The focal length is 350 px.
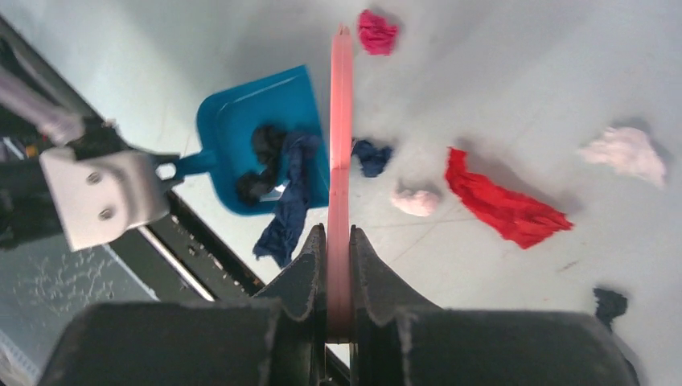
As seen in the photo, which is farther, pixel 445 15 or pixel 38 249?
pixel 38 249

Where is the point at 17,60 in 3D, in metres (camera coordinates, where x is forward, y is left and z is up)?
(0.438, 0.416, 0.169)

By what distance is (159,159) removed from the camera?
12.18 inches

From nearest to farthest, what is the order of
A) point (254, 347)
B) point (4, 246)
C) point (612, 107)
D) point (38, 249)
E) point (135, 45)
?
point (254, 347)
point (4, 246)
point (612, 107)
point (135, 45)
point (38, 249)

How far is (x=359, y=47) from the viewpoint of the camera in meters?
0.320

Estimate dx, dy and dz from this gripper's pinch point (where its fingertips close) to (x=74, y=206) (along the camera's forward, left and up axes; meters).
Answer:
(0.030, 0.140, 0.010)

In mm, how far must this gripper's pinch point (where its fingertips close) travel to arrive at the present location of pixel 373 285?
64

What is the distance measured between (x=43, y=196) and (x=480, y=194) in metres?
0.327

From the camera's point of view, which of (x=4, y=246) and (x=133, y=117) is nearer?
(x=4, y=246)

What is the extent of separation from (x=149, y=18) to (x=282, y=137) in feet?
0.700

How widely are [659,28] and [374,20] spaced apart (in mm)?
216

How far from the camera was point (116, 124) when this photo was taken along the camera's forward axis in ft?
1.380

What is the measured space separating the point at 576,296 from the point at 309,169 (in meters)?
0.278

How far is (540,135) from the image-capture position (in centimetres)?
29.7

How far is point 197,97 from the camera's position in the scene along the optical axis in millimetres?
380

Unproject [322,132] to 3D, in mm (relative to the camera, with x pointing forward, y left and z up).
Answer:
(318, 20, 56)

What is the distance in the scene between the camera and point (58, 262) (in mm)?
515

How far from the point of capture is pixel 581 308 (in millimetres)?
326

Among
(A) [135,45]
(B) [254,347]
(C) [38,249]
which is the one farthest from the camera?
(C) [38,249]

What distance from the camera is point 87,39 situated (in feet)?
1.313

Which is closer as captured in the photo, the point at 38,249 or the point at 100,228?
the point at 100,228

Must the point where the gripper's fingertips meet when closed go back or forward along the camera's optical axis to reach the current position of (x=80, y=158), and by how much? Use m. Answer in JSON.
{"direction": "forward", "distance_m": 0.029}

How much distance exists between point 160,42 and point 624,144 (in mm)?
454

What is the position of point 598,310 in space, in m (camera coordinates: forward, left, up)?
(0.310, -0.230, -0.106)

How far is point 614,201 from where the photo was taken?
0.295 m

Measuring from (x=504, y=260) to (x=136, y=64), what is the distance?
17.67 inches

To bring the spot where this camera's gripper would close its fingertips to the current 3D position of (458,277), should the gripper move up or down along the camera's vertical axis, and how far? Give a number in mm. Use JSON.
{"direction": "down", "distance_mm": 68}
